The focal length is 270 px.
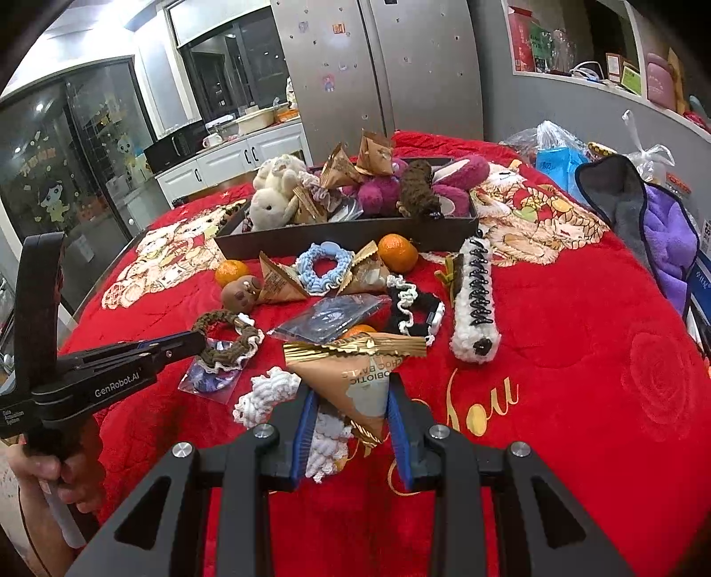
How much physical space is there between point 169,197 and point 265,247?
6.967 feet

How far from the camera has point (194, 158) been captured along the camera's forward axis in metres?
1.523

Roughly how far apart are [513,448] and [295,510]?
5.09 inches

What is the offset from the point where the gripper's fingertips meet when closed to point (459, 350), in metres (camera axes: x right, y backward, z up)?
(0.067, -0.028, 0.009)

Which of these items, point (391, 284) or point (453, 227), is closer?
point (391, 284)

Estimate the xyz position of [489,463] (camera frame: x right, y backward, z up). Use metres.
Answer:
(0.042, -0.065, -0.048)

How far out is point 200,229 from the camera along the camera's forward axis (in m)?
0.449

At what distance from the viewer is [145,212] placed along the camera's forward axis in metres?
1.687

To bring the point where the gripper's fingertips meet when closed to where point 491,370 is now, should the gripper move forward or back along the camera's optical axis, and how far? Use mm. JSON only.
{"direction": "forward", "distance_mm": 35}

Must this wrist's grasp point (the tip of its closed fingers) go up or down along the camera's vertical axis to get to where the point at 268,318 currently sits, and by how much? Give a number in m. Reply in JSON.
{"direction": "up", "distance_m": 0.026}

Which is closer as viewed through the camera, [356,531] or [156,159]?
[356,531]

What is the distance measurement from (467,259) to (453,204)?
0.090m

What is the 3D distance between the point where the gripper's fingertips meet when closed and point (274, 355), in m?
0.104

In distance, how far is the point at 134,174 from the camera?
160.0 cm

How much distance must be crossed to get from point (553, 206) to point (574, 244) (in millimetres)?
75

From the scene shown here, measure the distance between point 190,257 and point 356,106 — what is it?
1110mm

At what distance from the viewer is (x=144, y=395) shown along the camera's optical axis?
20.3 centimetres

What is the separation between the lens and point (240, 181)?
725 mm

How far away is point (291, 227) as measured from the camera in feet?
0.918

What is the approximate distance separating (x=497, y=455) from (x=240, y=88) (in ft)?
8.124

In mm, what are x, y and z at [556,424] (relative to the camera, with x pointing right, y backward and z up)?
(132, -125, -76)

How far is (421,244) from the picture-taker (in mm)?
264

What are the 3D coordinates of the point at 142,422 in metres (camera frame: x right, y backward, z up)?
(-0.192, -0.181, -0.108)

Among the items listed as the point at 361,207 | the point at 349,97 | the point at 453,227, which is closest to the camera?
the point at 453,227

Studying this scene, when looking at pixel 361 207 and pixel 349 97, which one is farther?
pixel 349 97

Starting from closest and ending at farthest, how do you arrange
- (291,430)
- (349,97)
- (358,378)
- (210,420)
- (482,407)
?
(291,430), (358,378), (482,407), (210,420), (349,97)

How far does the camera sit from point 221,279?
268mm
